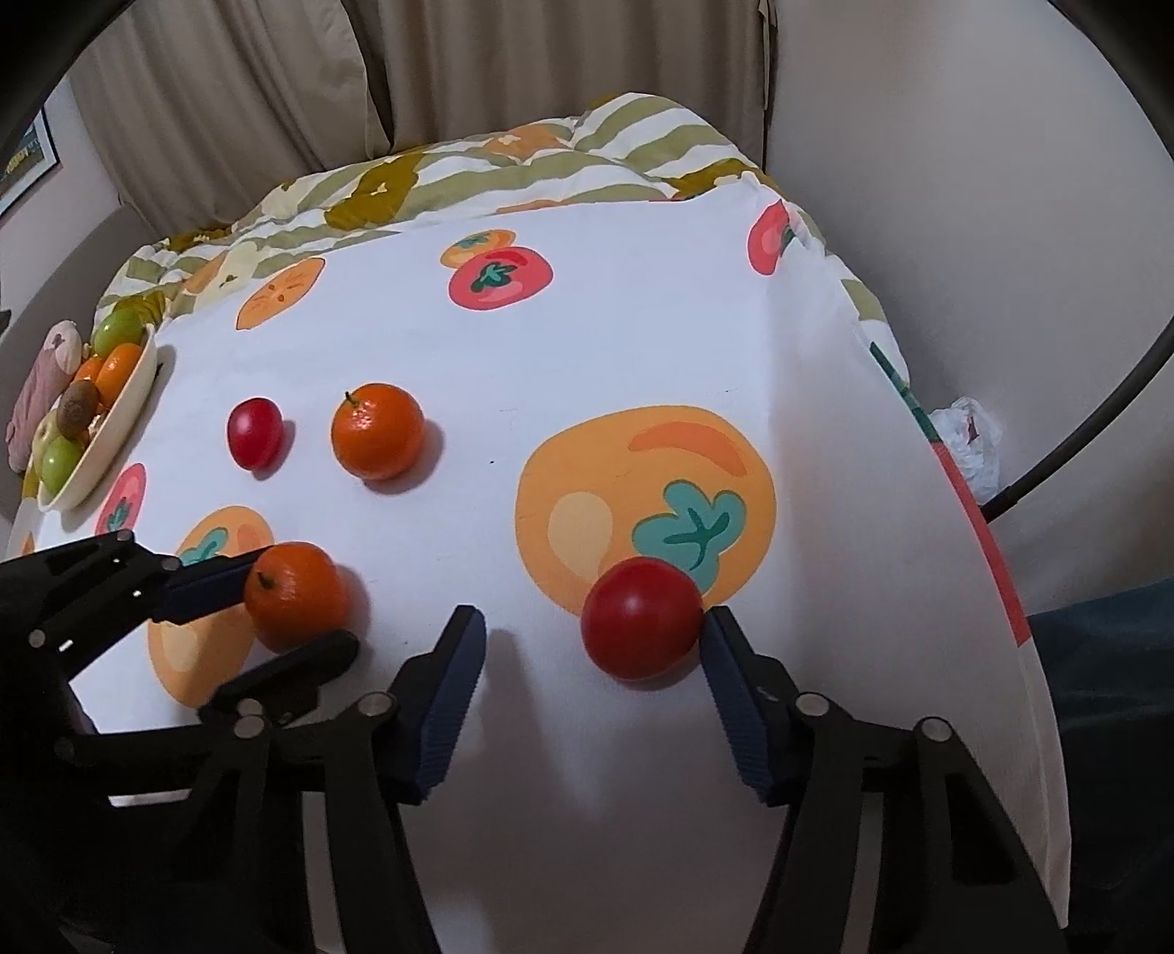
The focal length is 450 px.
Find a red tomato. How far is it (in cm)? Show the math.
Location: (642, 616)
Endpoints: (604, 672), (677, 569)
Apparent size = √((677 − 604)² + (672 − 569)²) = 126 px
Real size ≈ 3.3 cm
Distance from the camera = focal length × real size / apparent size = 450 × 3.3 / 126 = 11.8 cm
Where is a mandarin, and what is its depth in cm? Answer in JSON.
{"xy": [296, 595], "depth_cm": 11.3}
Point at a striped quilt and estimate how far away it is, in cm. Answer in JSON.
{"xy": [513, 169], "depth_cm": 61.8}
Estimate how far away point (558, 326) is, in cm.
19.8
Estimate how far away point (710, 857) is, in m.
0.094
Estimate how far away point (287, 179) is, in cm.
86.1
